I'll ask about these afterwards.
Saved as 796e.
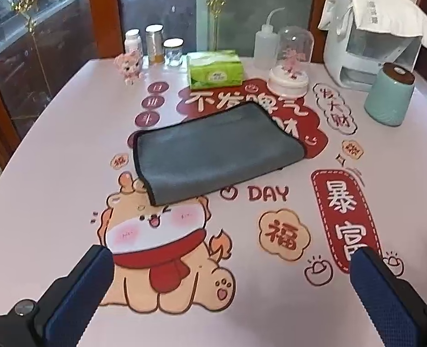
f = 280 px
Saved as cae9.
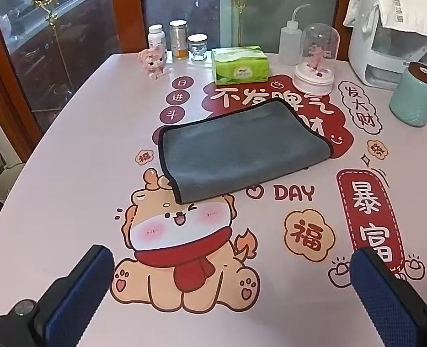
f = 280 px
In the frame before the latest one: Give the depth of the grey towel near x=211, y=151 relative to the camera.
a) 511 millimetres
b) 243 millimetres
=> a)
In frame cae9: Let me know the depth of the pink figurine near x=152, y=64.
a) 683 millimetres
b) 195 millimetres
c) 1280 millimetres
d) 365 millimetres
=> a)
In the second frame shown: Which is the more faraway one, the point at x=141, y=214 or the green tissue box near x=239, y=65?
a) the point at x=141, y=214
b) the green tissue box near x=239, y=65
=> b)
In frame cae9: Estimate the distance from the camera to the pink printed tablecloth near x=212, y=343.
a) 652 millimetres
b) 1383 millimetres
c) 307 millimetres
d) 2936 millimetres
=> c)
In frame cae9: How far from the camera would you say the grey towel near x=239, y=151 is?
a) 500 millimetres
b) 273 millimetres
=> a)
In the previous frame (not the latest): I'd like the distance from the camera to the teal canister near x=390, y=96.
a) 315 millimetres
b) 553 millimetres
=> b)
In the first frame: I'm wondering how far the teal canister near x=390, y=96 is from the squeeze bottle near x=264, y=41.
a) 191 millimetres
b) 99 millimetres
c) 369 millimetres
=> c)
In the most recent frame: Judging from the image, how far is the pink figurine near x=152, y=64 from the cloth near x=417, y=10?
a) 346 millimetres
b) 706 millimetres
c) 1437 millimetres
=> b)
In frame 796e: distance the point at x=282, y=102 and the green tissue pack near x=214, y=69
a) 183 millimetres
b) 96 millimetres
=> a)
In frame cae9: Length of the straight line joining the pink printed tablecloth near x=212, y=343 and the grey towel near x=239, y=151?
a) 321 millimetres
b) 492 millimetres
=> a)
